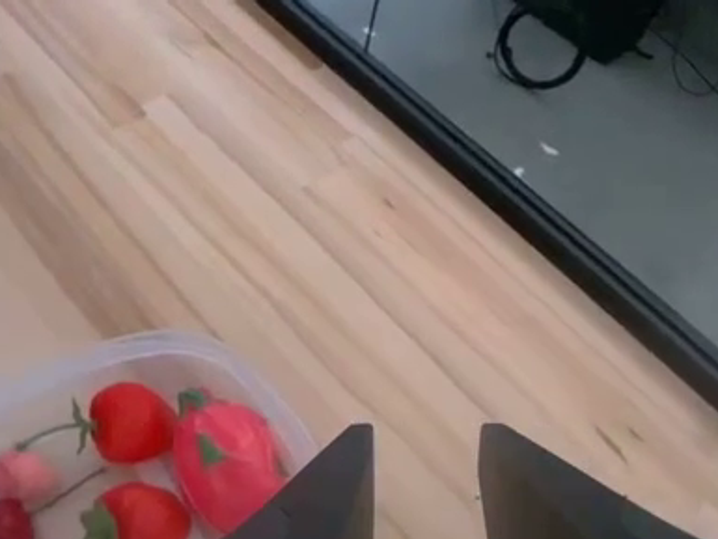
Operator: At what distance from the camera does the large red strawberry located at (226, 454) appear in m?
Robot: roughly 0.26 m
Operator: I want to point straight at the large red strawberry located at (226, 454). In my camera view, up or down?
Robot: down
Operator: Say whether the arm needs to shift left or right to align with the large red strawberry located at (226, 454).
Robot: left
